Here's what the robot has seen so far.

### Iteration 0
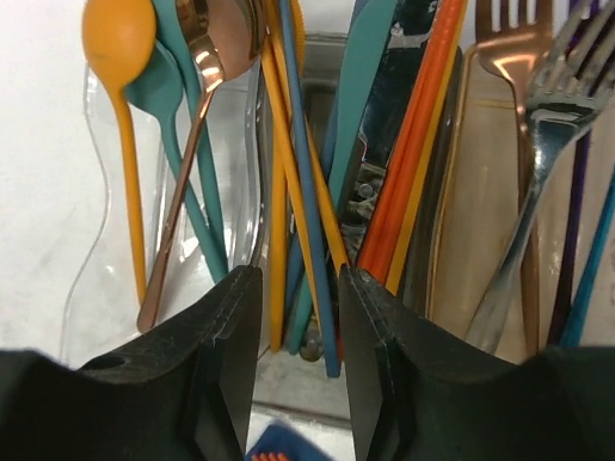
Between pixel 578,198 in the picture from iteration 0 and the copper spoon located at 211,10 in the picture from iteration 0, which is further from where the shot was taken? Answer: pixel 578,198 in the picture from iteration 0

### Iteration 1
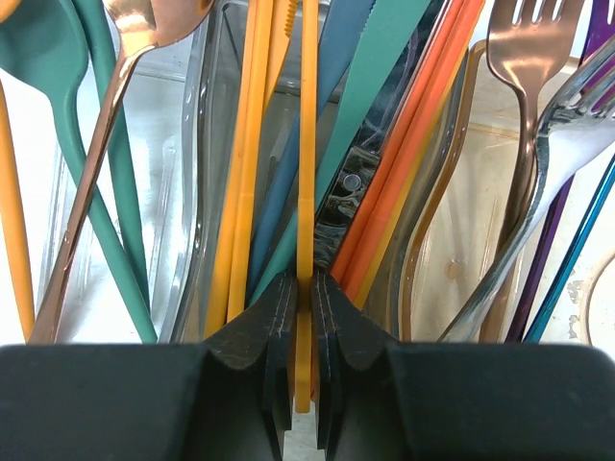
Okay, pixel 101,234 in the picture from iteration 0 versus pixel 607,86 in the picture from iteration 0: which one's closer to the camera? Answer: pixel 607,86 in the picture from iteration 0

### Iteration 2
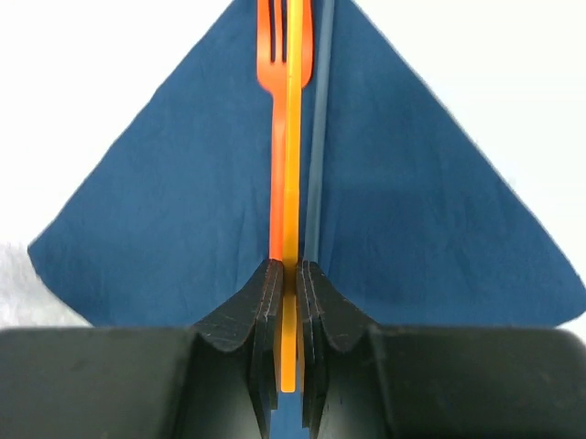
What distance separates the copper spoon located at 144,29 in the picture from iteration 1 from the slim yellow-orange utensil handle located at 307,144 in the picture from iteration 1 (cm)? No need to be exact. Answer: about 5 centimetres

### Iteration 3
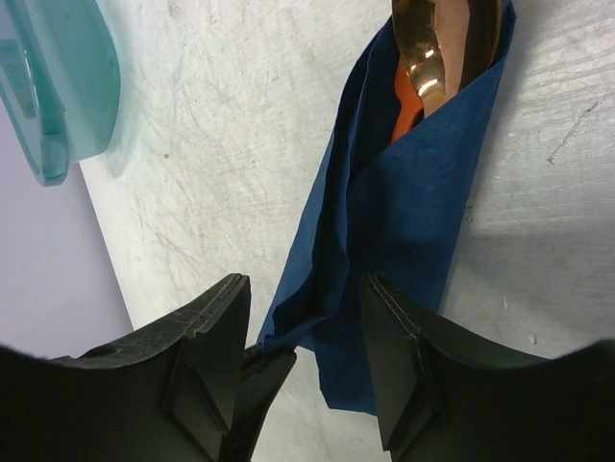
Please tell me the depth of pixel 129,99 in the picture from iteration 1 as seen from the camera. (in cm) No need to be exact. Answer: about 17 centimetres
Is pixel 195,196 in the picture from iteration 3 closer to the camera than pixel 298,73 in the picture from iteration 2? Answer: no
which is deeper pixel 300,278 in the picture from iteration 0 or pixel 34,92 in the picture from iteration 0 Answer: pixel 34,92 in the picture from iteration 0
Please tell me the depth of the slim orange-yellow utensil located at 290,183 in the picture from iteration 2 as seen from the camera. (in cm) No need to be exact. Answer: about 15 centimetres
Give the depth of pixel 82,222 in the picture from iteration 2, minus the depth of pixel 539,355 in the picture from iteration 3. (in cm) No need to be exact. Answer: 4 centimetres
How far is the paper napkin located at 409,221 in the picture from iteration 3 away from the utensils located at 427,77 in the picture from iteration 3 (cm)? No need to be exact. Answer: about 6 centimetres
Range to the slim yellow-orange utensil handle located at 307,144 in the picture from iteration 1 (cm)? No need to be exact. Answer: about 12 centimetres
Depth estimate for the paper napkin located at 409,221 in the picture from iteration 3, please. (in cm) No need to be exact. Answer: about 16 centimetres
